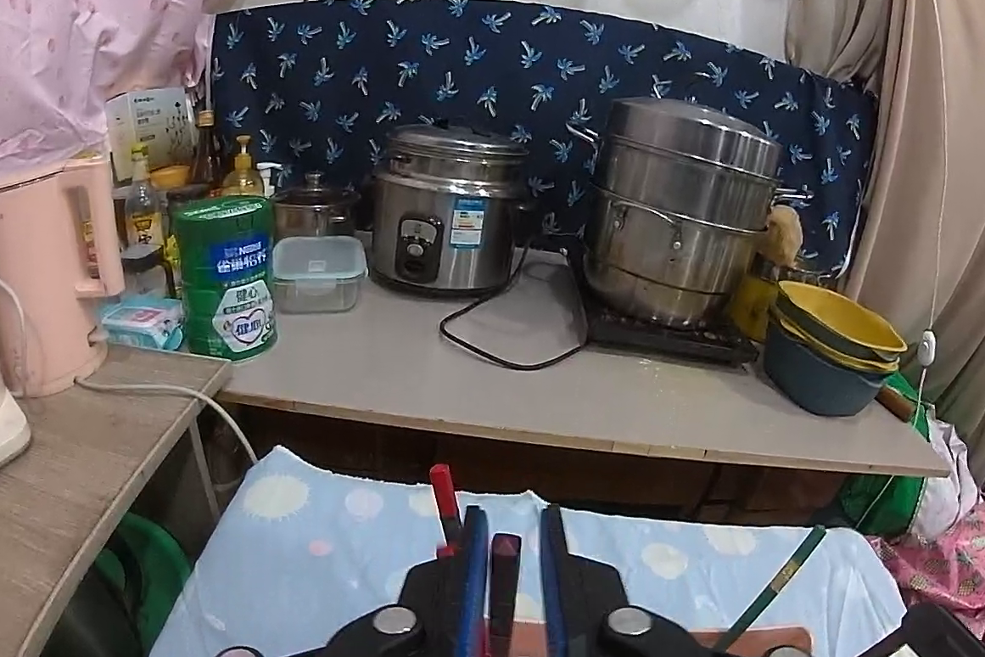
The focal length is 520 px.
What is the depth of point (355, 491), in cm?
46.2
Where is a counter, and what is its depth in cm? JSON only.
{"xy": [555, 394], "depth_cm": 63.6}
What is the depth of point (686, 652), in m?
0.065
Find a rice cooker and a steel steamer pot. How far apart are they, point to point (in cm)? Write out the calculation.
Rice cooker: pixel (449, 220), depth ≈ 74.3 cm
Steel steamer pot: pixel (682, 207), depth ≈ 65.6 cm
Difference in the image plane ≈ 32.4 cm
Depth difference = 74.3 − 65.6 = 8.7 cm
Distance = √(difference in the image plane² + depth difference²) = √(32.4² + 8.7²) = 33.5 cm
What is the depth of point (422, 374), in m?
0.628
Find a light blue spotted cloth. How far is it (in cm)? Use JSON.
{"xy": [343, 564], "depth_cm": 38.8}
